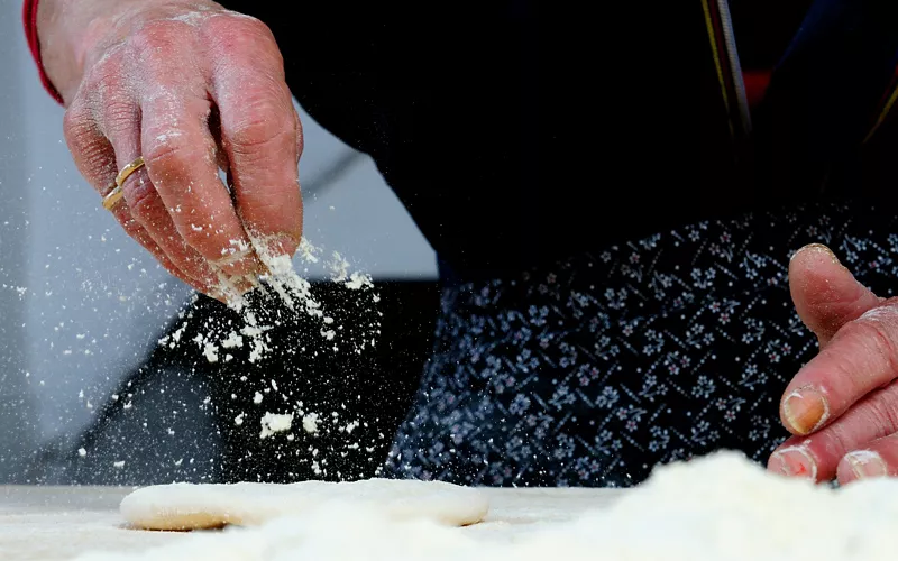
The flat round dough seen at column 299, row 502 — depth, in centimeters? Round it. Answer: 38 centimeters
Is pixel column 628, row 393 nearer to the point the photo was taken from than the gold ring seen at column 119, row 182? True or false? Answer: false
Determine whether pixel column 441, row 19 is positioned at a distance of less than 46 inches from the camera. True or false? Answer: true
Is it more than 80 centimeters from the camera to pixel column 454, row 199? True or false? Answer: false
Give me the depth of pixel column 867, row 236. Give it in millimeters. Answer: 531 millimeters
